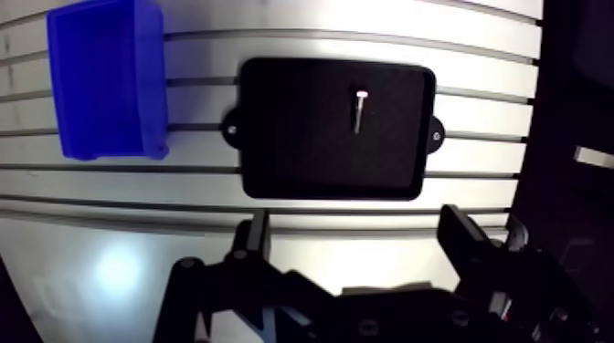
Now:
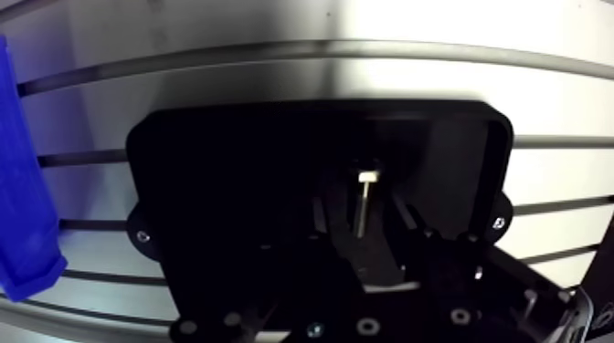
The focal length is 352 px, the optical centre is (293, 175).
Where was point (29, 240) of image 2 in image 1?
[156, 125]
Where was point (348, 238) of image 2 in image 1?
[350, 137]
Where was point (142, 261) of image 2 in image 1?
[222, 154]
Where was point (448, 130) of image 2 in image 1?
[403, 79]
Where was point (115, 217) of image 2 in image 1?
[213, 121]
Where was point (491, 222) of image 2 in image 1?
[430, 134]
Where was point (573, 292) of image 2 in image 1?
[506, 214]
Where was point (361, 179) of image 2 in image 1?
[358, 95]
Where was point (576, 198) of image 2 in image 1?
[493, 133]
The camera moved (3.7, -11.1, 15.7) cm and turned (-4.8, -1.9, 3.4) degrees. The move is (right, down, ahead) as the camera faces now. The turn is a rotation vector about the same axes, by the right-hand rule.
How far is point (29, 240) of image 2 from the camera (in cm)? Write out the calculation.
In image 1: (156, 125)
Lens distortion: too large to triangulate
Depth by eye ≈ 17.3 cm
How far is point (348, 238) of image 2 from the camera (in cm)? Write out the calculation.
In image 1: (350, 137)
Lens distortion: small
Without the rotation = (350, 137) rotated by (4.8, 1.9, -3.4) degrees = (360, 103)
Shift in y = 103 - 238 = -135 px
Pixels from centre = 103 - 175 = -72 px
Depth = (focal length × move down - pixels from centre × move ahead) / shift = (352 × (-11.1) - (-72) × 15.7) / (-135) = (-3907.2 - (-1130.4)) / (-135) = -2776.8 / (-135) = 20.6 cm
